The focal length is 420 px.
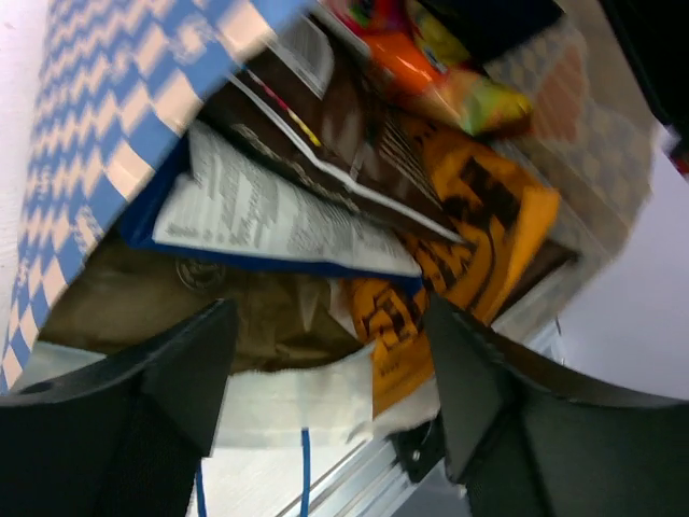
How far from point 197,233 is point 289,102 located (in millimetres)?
59

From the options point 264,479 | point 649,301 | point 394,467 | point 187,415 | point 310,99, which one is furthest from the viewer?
point 649,301

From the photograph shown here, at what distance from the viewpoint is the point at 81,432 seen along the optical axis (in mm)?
68

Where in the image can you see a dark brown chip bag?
(345, 140)

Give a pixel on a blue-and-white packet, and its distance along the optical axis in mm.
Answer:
(269, 210), 168 mm

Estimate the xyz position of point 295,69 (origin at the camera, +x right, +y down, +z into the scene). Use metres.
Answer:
(-0.021, -0.072, 0.157)

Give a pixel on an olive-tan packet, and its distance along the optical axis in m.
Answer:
[270,322], 0.239 m

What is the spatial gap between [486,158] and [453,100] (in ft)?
0.133

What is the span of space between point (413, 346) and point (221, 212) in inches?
5.92

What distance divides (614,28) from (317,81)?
10.1cm

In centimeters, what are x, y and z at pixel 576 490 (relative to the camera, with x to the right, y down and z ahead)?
(3.4, 3.4, 6.2)

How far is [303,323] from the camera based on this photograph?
0.255m

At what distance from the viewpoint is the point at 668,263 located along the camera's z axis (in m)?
0.569

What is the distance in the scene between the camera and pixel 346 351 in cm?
26.5

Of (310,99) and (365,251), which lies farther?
(365,251)

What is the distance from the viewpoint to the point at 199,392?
116mm

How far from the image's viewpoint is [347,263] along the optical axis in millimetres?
214

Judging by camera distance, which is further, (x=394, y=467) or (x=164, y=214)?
(x=394, y=467)

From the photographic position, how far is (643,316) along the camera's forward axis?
0.617m

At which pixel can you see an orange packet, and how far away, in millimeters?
[474,226], 214 millimeters

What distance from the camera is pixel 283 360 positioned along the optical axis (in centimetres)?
23.7
